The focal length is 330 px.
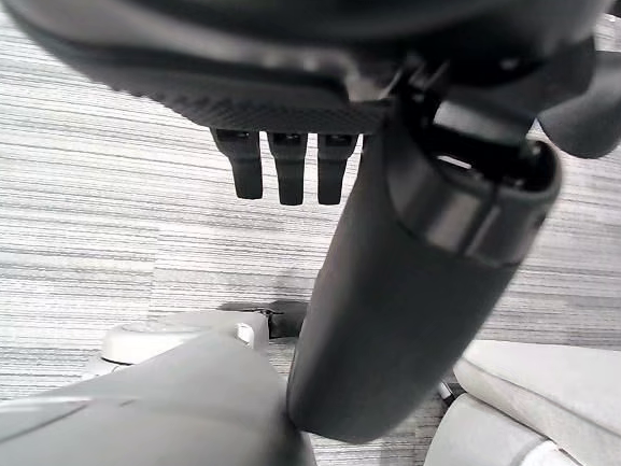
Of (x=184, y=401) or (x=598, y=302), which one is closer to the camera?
(x=184, y=401)

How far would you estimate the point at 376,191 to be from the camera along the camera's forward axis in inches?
2.45

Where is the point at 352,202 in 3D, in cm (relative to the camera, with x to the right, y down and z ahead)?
(0.9, -0.7, 7.1)

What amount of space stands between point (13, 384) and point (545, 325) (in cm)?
109.8

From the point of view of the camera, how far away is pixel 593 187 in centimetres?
83.8

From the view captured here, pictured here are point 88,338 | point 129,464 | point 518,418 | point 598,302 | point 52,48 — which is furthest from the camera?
point 598,302

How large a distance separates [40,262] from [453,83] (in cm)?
75.6

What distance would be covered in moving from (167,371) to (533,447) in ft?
1.45

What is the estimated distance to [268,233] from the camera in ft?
2.21

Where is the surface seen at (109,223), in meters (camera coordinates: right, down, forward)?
(-0.378, -0.018, 0.626)

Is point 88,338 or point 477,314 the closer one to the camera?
point 477,314

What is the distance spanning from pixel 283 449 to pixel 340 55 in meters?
0.14

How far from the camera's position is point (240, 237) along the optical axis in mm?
662

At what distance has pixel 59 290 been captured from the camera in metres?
0.60

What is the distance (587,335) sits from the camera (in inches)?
30.57

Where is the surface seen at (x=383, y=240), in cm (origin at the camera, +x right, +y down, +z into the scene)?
(1.4, 0.1, 6.3)

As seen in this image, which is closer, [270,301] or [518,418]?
[518,418]

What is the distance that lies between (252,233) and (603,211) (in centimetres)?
90.3

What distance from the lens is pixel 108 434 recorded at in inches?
4.03

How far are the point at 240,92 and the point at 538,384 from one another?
50.2cm

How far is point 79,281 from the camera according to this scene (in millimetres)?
610

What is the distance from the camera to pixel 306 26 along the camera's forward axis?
0.05 meters

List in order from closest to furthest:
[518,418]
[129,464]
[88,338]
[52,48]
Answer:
[52,48]
[129,464]
[518,418]
[88,338]
